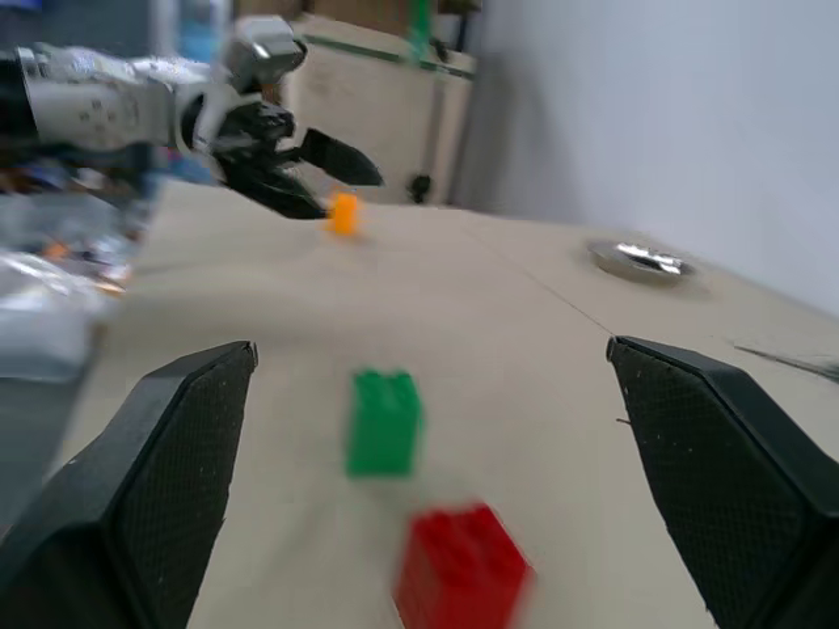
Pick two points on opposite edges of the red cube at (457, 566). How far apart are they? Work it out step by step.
Actual size ≈ 4.5 cm
Endpoints: (400, 566), (531, 566)
Size in the image = 531 − 400 = 131 px
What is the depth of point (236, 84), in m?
0.338
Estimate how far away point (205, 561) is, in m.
0.076
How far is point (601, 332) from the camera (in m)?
0.474
